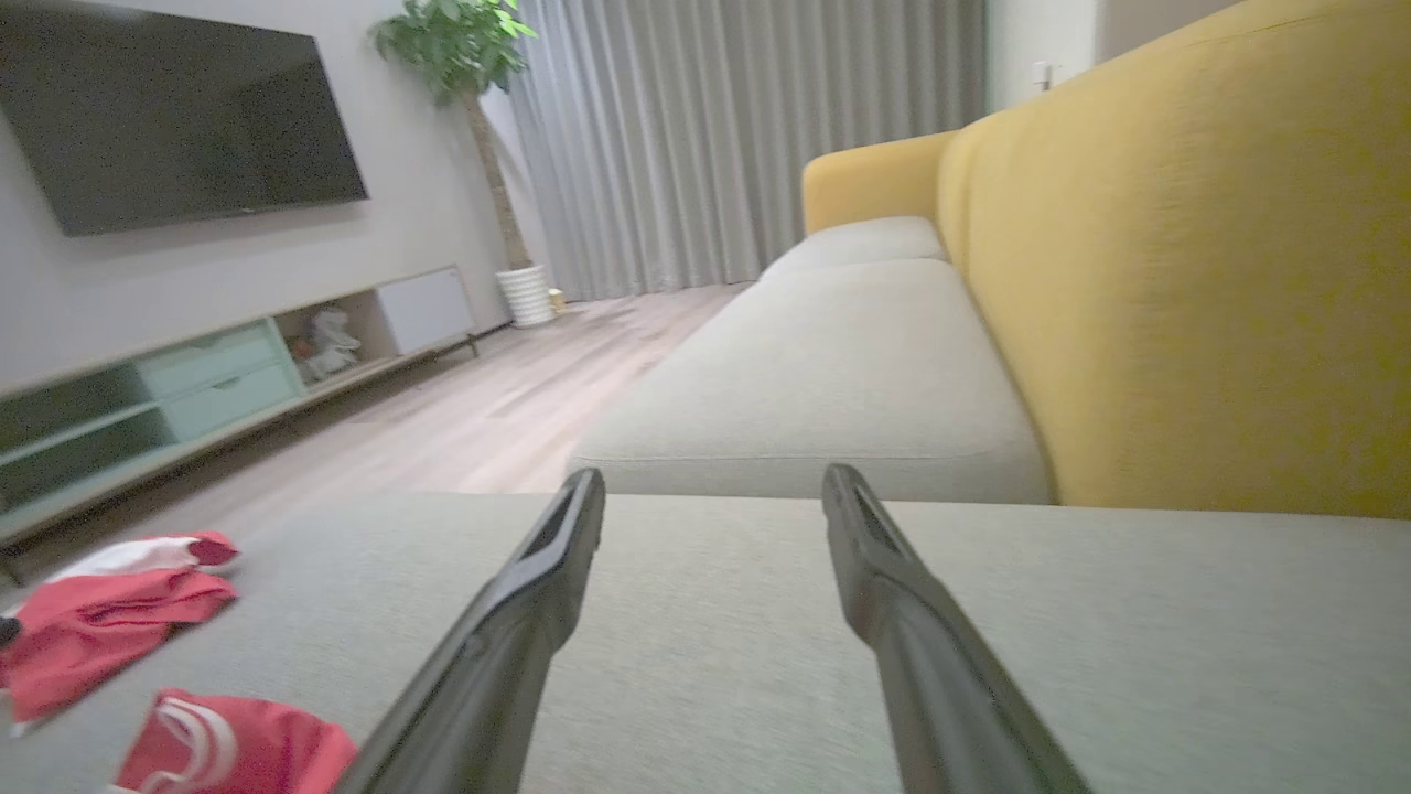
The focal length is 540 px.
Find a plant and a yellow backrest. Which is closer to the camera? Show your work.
Plant: at (453, 36), depth: about 291.7 cm
Yellow backrest: at (1183, 218), depth: about 35.9 cm
Depths: 35.9 < 291.7
Closer: yellow backrest
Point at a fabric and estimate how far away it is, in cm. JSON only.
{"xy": [874, 389], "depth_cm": 63.8}
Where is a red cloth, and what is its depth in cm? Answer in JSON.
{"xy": [223, 746], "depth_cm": 19.0}
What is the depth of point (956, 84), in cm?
298.2
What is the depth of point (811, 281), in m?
1.310
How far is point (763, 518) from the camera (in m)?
0.407
